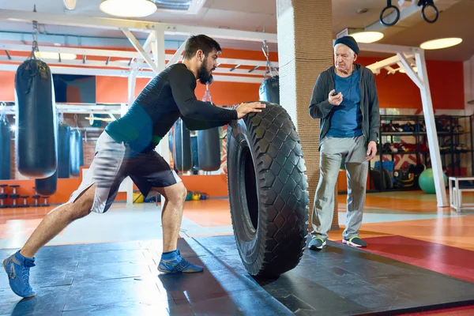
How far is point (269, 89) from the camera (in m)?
5.445
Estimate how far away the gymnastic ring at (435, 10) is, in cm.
491.0
